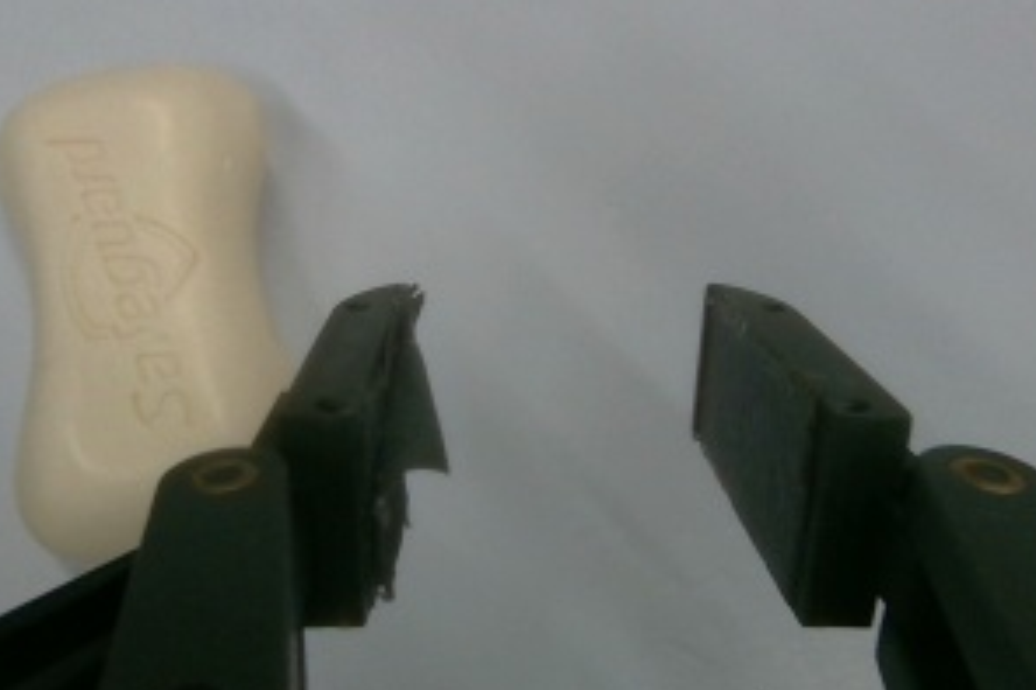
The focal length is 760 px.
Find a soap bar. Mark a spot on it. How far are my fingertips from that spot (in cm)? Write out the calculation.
Where the fingertips would meet: pixel (545, 334), depth ≈ 11.2 cm
Soap bar: pixel (127, 155), depth ≈ 13.5 cm
Forward = object depth − fingertip depth = 13.5 − 11.2 = 2.3 cm
Right of the fingertips ≈ -7.3 cm
Down from the fingertips ≈ -3.0 cm
Total distance = √(forward² + right² + down²) = √(2.3² + (-7.3)² + (-3.0)²) = 8.2 cm
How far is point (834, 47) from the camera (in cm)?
18.3
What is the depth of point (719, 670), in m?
0.147
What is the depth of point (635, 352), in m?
0.162
